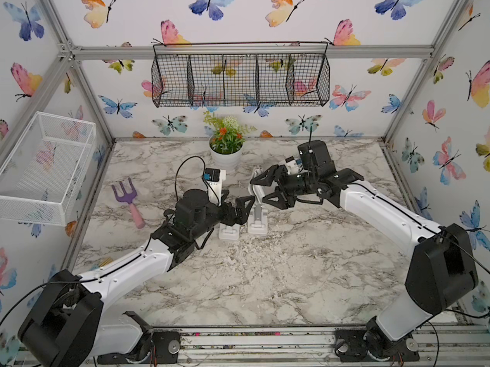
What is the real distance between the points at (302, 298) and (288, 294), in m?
0.038
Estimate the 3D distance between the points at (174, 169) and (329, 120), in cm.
65.1
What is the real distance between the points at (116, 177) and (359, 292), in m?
0.911
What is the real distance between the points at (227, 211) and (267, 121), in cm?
59.1
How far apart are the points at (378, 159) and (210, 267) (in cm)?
77.9
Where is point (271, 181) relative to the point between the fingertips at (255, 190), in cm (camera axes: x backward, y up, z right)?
7.0, 2.7, 3.6
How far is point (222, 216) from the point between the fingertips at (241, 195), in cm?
10.8
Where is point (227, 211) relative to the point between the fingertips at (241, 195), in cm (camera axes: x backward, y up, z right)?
9.8, -3.1, -3.5
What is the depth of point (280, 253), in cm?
92.1
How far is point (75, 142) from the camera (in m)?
0.833
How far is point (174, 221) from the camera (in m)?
0.646
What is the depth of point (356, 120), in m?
1.188
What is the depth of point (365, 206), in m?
0.561
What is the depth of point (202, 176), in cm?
68.8
